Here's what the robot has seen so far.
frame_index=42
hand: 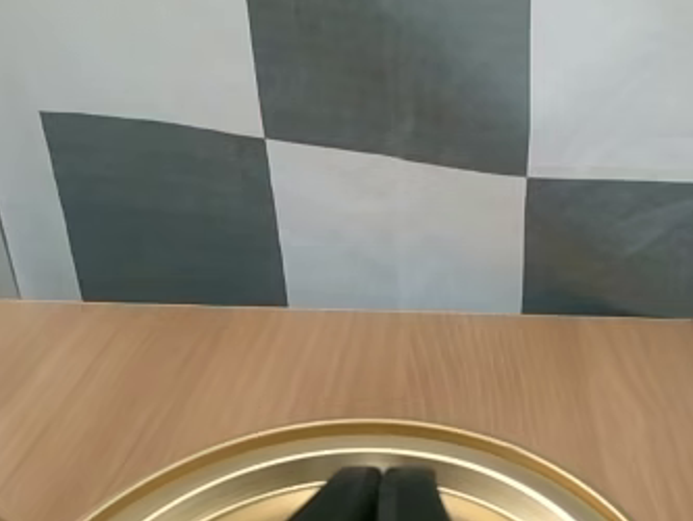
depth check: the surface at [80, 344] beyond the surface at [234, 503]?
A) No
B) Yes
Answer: B)
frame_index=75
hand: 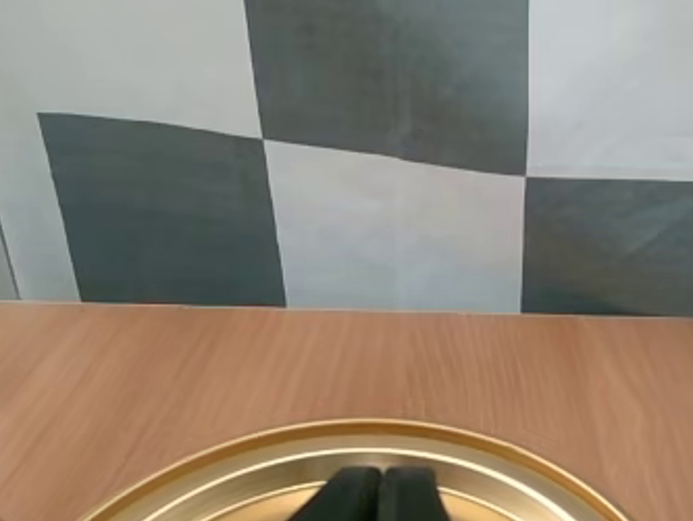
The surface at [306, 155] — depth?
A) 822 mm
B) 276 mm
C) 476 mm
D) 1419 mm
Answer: C)
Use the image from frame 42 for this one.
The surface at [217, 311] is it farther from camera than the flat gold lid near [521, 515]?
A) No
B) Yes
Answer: B)
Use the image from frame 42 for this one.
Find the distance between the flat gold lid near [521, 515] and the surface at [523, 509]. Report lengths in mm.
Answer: 2 mm
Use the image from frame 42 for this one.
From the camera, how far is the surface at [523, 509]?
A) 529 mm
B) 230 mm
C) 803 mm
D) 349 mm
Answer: B)
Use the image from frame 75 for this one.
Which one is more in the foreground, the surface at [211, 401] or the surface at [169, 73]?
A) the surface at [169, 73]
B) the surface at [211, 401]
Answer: B)
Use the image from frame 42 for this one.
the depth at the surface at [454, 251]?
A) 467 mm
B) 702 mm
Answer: A)
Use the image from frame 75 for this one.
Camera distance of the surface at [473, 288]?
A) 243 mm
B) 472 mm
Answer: B)
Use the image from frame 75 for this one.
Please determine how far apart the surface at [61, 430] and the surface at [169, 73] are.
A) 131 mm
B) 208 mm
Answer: B)
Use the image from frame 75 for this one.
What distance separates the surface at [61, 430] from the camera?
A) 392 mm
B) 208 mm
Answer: A)
